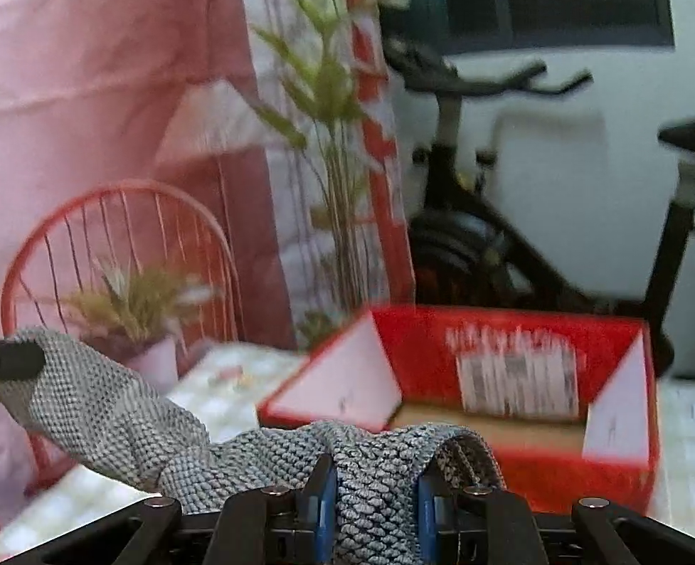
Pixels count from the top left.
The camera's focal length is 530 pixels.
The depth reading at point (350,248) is one hundred thirteen centimetres.
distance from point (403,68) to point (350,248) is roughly forty-five centimetres
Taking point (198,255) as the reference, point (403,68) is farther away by thirty-three centimetres.
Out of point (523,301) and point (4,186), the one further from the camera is point (523,301).
